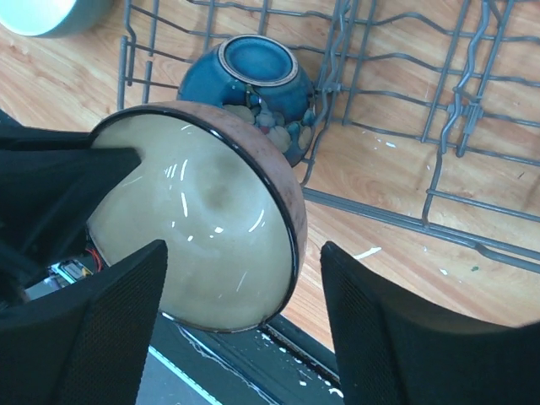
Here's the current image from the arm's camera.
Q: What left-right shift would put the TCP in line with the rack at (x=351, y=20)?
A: Roughly 9cm to the right.
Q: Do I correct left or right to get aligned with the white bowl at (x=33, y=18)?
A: Left, that's it.
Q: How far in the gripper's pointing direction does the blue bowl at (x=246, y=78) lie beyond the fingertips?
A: The blue bowl at (x=246, y=78): 15cm.
